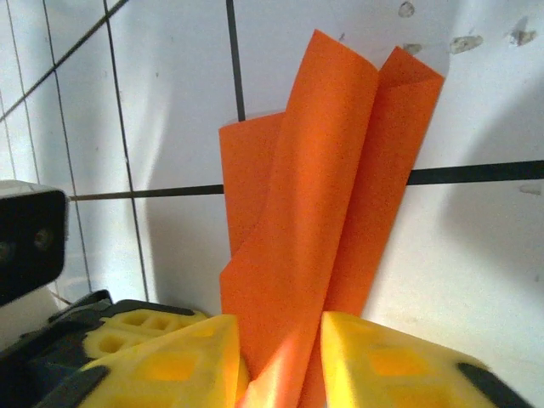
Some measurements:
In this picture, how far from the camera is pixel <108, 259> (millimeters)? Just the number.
236
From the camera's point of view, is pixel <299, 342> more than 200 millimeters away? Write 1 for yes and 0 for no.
0
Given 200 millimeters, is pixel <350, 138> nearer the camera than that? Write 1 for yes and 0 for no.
1
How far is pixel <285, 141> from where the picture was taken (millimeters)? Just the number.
97
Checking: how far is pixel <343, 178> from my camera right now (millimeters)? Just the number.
88
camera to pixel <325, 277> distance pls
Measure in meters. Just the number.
0.097
